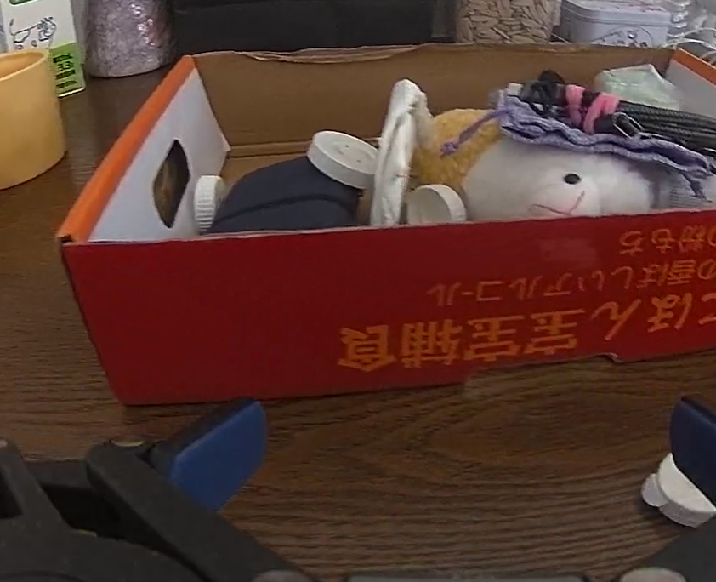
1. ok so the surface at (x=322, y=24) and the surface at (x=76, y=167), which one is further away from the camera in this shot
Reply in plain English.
Seen from the camera, of the surface at (x=322, y=24) and the surface at (x=76, y=167) the further one is the surface at (x=322, y=24).
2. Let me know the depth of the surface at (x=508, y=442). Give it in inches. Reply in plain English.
The surface at (x=508, y=442) is at a depth of 8.0 inches.
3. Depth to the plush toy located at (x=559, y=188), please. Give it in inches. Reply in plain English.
The plush toy located at (x=559, y=188) is at a depth of 9.1 inches.
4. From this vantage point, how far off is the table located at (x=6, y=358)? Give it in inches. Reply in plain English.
Measured from the camera, the table located at (x=6, y=358) is 9.9 inches away.
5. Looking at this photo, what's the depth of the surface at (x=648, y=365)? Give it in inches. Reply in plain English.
Seen from the camera, the surface at (x=648, y=365) lies at a depth of 8.9 inches.
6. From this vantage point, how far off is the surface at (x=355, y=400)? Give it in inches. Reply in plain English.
From the lens, the surface at (x=355, y=400) is about 8.9 inches away.
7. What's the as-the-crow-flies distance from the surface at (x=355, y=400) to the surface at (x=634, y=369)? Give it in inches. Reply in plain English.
From the surface at (x=355, y=400) to the surface at (x=634, y=369) it is 4.2 inches.
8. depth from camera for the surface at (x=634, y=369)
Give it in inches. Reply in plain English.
The camera is separated from the surface at (x=634, y=369) by 8.9 inches.
